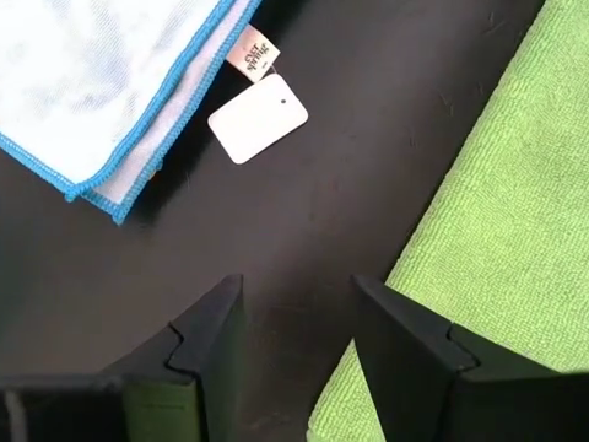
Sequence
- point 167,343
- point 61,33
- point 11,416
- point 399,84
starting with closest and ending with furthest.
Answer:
point 11,416 → point 167,343 → point 61,33 → point 399,84

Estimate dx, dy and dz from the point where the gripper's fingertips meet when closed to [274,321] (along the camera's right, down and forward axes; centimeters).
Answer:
(-1.2, 3.3, 10.2)

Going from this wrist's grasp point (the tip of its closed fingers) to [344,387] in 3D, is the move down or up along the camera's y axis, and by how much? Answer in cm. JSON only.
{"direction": "down", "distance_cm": 6.1}

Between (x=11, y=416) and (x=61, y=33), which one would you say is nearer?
(x=11, y=416)

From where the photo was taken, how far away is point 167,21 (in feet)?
0.657

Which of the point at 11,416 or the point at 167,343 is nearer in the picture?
the point at 11,416

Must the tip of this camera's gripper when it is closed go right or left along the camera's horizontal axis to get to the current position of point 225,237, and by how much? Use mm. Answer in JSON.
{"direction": "left", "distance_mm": 40}

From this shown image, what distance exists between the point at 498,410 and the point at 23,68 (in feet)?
0.788

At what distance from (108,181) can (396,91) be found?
166 millimetres

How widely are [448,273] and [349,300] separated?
5.2 cm

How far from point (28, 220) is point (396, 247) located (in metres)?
0.212

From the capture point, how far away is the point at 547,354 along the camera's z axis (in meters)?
0.201

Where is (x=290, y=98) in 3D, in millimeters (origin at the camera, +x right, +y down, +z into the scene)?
(-3, -71, 231)

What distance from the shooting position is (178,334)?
0.226 ft

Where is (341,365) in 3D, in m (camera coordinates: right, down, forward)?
(0.023, 0.072, 0.201)

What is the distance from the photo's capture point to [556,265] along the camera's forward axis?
20.8 centimetres

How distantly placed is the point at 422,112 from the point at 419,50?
3.8 cm

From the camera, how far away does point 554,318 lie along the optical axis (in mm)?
204

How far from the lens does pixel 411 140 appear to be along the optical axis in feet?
0.749

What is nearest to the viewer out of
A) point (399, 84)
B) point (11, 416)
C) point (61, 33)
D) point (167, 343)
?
point (11, 416)

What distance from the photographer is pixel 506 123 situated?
0.217 metres

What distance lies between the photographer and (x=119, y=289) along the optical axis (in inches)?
8.45

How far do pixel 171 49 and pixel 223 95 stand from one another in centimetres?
4.1

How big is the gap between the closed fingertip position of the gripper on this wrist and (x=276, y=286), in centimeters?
10.7

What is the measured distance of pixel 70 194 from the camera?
0.578 ft

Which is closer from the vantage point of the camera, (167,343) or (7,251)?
(167,343)

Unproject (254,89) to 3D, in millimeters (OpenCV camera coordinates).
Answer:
(-24, -77, 232)
